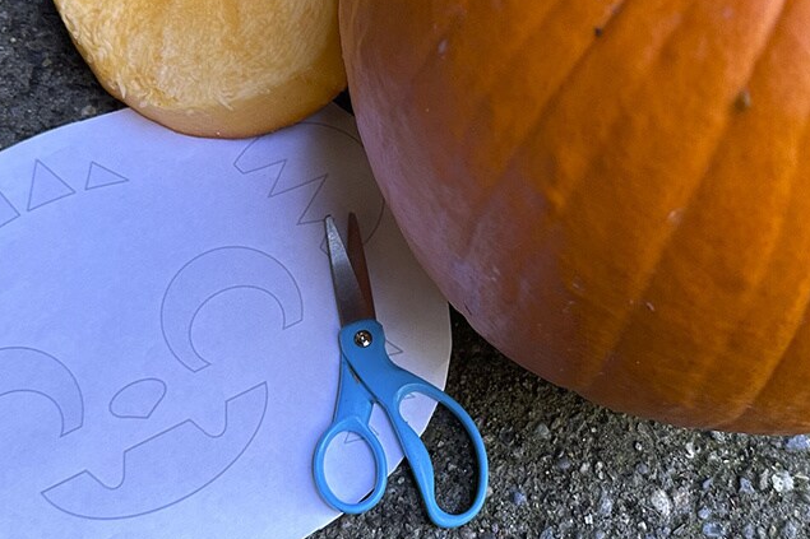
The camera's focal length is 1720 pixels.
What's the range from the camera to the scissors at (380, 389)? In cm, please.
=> Maybe 67.6 cm.
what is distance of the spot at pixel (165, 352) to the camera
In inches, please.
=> The spot at pixel (165, 352) sits about 27.3 in away.
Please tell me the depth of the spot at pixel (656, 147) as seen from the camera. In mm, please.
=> That's 537 mm.
